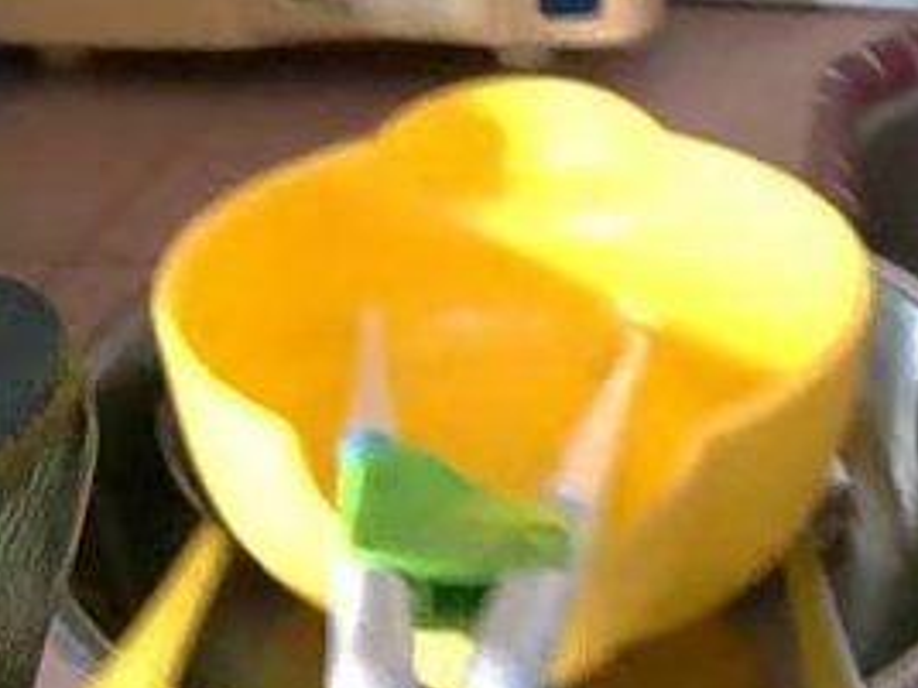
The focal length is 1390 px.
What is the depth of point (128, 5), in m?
0.408
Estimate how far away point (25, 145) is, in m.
0.400
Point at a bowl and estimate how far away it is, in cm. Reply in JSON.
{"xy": [522, 220], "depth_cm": 27.0}
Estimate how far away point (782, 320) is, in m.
0.227
